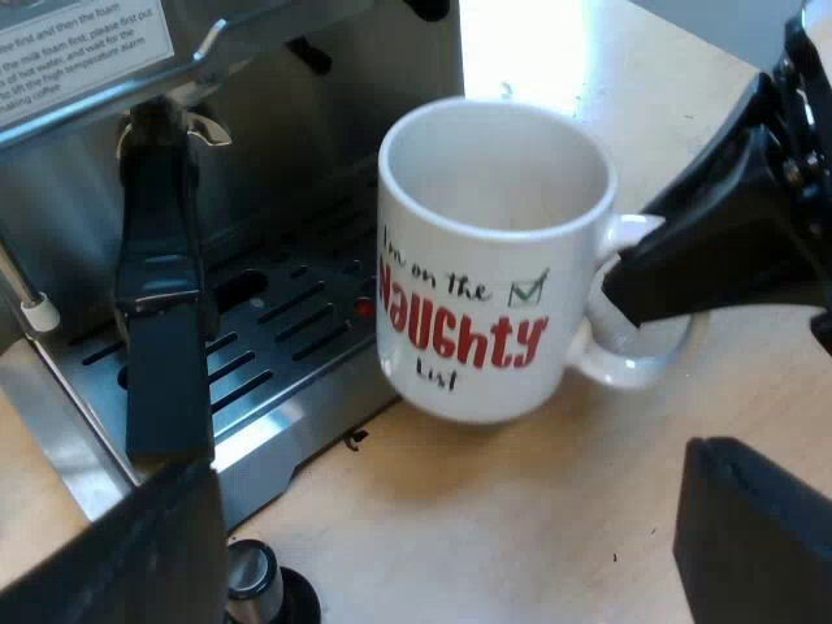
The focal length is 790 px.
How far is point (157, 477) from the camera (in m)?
0.11
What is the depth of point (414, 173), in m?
0.29
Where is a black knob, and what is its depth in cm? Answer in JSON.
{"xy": [254, 579], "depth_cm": 30.6}
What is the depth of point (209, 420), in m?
0.21
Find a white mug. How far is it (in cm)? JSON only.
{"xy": [489, 260], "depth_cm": 24.6}
